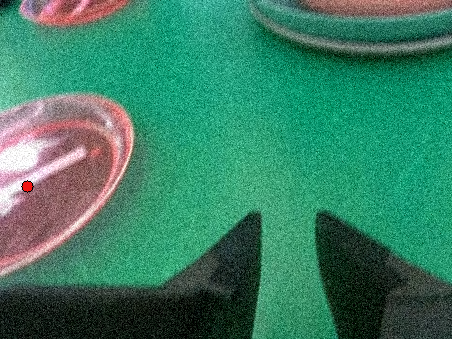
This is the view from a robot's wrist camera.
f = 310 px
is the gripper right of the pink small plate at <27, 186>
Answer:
yes
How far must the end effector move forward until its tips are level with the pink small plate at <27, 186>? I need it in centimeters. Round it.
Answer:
about 9 centimetres
